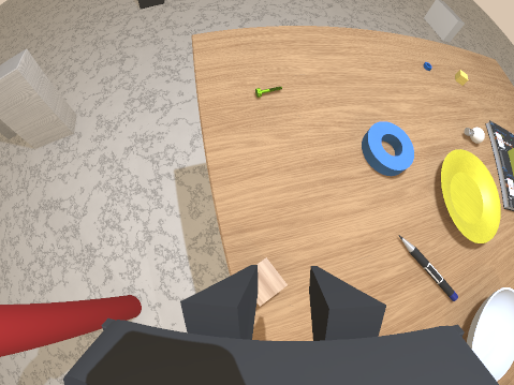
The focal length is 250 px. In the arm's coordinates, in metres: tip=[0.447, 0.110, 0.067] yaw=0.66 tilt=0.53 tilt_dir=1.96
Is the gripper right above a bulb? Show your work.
Bulb: pixel (475, 134)
Where the gripper would land: (268, 276)
Offset right in the picture: about 0.343 m
Offset up in the picture: about 0.210 m
Picture right, in the arm's axes = (cos(yaw), sin(yaw)) = (cos(0.66), sin(0.66)) = (0.790, 0.613)
Picture up, in the arm's axes = (-sin(yaw), cos(yaw)) = (-0.613, 0.790)
Move = offset right * picture right + offset up * picture up = 0.343 * (0.790, 0.613) + 0.210 * (-0.613, 0.790) = (0.142, 0.376) m
Target = tip + move = (0.447, 0.110) + (0.142, 0.376) = (0.589, 0.486) m
Distance to move = sqrt(0.142^2 + 0.376^2) = 0.402 m
Lined up (within 0.02 m)? 0.402 >= 0.02, so no
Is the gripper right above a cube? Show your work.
Cube: pixel (268, 281)
Where the gripper would land: (268, 276)
Offset right in the picture: about 0.001 m
Offset up in the picture: about -0.004 m
Picture right, in the arm's axes = (cos(yaw), sin(yaw)) = (cos(0.66), sin(0.66)) = (0.790, 0.613)
Picture up, in the arm's axes = (-sin(yaw), cos(yaw)) = (-0.613, 0.790)
Move = offset right * picture right + offset up * picture up = 0.001 * (0.790, 0.613) + (-0.004) * (-0.613, 0.790) = (0.003, -0.003) m
Target = tip + move = (0.447, 0.110) + (0.003, -0.003) = (0.450, 0.107) m
Distance to move = sqrt(0.003^2 + (-0.003)^2) = 0.004 m
Lined up (within 0.02 m)? 0.004 < 0.02, so yes
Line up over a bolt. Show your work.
Bolt: pixel (266, 90)
Where the gripper would land: (268, 276)
Offset right in the picture: about -0.008 m
Offset up in the picture: about 0.221 m
Picture right, in the arm's axes = (cos(yaw), sin(yaw)) = (cos(0.66), sin(0.66)) = (0.790, 0.613)
Picture up, in the arm's axes = (-sin(yaw), cos(yaw)) = (-0.613, 0.790)
Move = offset right * picture right + offset up * picture up = -0.008 * (0.790, 0.613) + 0.221 * (-0.613, 0.790) = (-0.142, 0.170) m
Target = tip + move = (0.447, 0.110) + (-0.142, 0.170) = (0.305, 0.280) m
Distance to move = sqrt((-0.142)^2 + 0.170^2) = 0.222 m
Lined up to begin with (within 0.02 m)? 0.222 >= 0.02, so no
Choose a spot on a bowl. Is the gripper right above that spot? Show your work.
Bowl: pixel (497, 330)
Where the gripper would land: (268, 276)
Offset right in the picture: about 0.355 m
Offset up in the picture: about -0.113 m
Picture right, in the arm's axes = (cos(yaw), sin(yaw)) = (cos(0.66), sin(0.66)) = (0.790, 0.613)
Picture up, in the arm's axes = (-sin(yaw), cos(yaw)) = (-0.613, 0.790)
Move = offset right * picture right + offset up * picture up = 0.355 * (0.790, 0.613) + (-0.113) * (-0.613, 0.790) = (0.350, 0.128) m
Target = tip + move = (0.447, 0.110) + (0.350, 0.128) = (0.797, 0.238) m
Distance to move = sqrt(0.350^2 + 0.128^2) = 0.373 m
Lined up (within 0.02 m)? 0.373 >= 0.02, so no
